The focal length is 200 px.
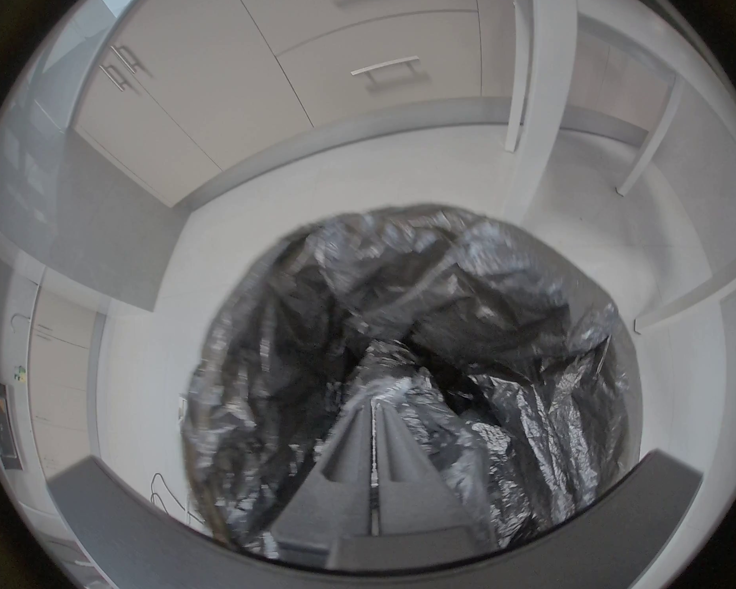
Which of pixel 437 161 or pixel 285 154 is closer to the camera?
pixel 437 161

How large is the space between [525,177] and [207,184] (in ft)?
3.316

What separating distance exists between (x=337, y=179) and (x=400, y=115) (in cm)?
27.0

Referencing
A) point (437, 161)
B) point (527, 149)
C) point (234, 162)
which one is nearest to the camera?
point (527, 149)

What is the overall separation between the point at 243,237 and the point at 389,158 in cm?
47.8

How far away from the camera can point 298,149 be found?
1.874 feet

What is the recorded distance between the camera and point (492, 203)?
0.358 metres

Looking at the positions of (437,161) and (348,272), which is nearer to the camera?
(348,272)

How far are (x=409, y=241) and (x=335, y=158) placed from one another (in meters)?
0.620

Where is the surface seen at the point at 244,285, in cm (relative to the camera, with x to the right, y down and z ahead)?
(-6.9, -0.5, 10.4)

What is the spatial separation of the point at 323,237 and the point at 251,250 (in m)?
0.511

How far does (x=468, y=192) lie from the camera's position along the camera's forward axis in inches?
15.06

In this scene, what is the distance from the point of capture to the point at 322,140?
54.7cm

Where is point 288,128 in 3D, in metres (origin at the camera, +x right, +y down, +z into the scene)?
(-0.226, -0.468, 0.458)

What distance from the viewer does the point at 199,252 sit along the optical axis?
61.2cm

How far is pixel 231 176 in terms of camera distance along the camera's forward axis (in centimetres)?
63.6

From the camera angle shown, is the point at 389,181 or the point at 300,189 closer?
the point at 389,181

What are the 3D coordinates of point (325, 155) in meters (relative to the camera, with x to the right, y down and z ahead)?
(-0.138, -0.449, 0.577)

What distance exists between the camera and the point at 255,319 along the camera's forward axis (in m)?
0.101

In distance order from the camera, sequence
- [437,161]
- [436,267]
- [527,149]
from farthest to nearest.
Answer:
[437,161] → [527,149] → [436,267]

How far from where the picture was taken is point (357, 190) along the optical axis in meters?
0.471

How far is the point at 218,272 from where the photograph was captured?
1.725 feet

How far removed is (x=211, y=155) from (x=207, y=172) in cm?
8.2
